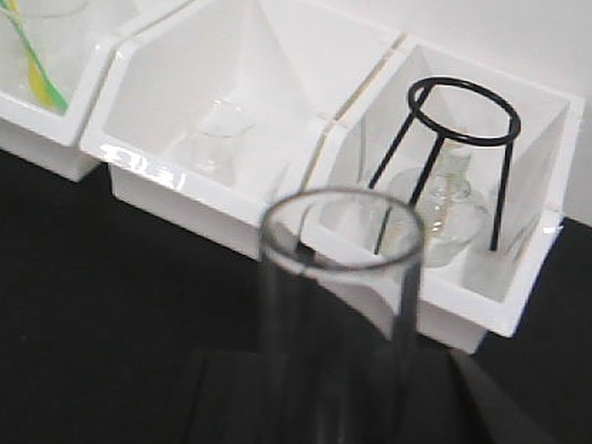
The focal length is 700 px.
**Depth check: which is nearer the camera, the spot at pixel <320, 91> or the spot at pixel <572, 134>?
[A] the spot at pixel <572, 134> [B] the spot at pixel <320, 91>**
A

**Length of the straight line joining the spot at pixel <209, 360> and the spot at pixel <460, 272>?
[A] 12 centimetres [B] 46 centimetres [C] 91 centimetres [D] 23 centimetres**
B

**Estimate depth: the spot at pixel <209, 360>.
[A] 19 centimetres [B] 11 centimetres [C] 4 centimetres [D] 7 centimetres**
B

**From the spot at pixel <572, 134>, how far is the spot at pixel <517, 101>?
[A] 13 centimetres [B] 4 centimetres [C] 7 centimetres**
C

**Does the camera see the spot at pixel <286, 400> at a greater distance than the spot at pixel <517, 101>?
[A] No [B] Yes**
A

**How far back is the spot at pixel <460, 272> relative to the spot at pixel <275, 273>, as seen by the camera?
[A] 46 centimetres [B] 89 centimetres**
A

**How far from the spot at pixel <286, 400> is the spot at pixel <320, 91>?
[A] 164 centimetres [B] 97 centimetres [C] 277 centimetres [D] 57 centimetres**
D

